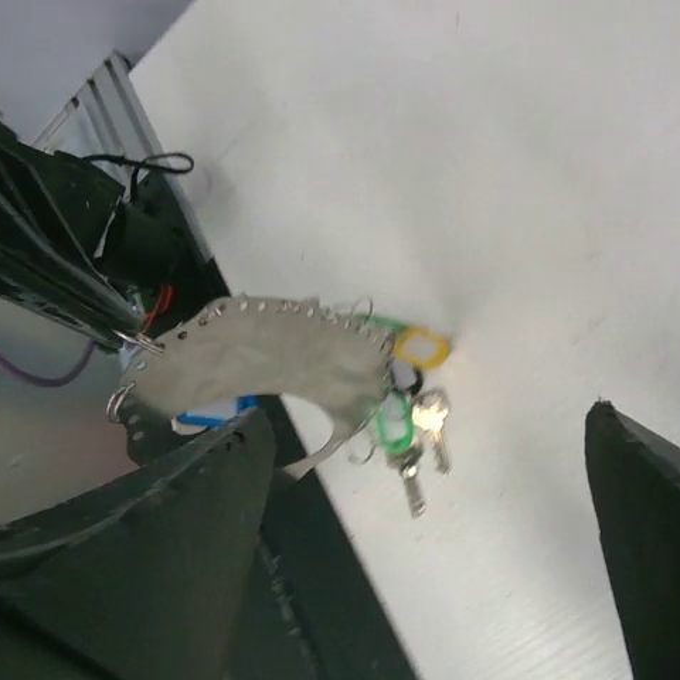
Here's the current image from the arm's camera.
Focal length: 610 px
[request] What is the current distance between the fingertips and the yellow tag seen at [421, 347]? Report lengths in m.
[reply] 0.244m.
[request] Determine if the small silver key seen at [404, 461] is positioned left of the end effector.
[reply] Yep.
